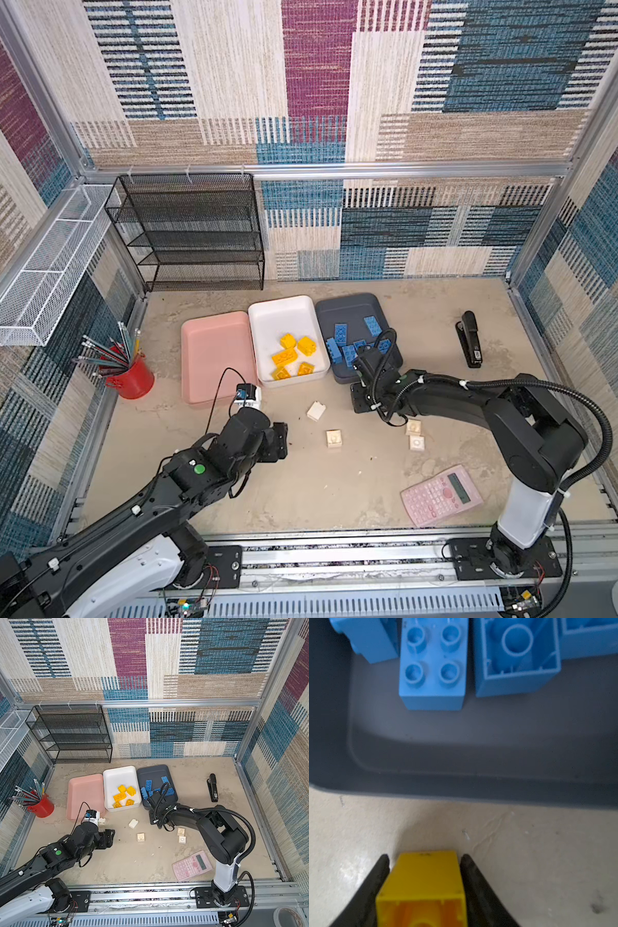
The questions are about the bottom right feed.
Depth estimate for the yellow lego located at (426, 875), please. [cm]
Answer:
7 centimetres
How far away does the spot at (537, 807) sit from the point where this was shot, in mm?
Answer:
110 millimetres
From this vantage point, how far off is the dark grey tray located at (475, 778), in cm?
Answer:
10 centimetres
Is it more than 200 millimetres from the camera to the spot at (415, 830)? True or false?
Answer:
false
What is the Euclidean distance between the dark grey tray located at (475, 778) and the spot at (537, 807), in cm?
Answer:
4 centimetres
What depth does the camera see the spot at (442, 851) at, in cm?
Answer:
10 centimetres
